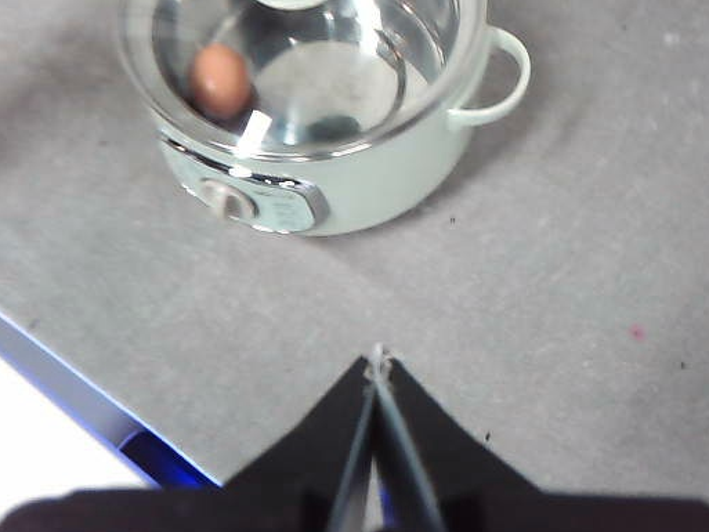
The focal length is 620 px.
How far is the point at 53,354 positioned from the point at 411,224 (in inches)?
11.18

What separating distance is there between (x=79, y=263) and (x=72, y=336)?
0.190ft

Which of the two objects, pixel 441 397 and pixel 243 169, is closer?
pixel 243 169

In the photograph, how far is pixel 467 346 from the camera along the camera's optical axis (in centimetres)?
45.4

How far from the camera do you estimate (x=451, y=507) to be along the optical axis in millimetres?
70

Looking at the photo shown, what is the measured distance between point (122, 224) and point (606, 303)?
378 millimetres

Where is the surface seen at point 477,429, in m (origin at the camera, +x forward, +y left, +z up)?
(0.435, -0.086, -0.114)

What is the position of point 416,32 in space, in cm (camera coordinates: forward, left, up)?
(47.1, -4.8, 17.9)

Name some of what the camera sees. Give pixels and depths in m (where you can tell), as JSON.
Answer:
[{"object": "egg", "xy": [219, 82], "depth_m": 0.441}, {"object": "blue strip", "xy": [54, 383]}]

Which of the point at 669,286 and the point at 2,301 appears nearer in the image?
the point at 669,286

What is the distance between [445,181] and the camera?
49.7 centimetres

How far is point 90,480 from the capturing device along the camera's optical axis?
451mm

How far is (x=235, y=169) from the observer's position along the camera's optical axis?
15.16 inches

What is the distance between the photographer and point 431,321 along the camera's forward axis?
1.517 feet

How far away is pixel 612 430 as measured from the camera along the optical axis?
0.43m

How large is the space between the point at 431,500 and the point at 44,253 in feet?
1.62

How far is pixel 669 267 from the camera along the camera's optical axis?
45.9 centimetres

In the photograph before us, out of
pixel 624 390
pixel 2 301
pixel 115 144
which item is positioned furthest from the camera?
pixel 115 144
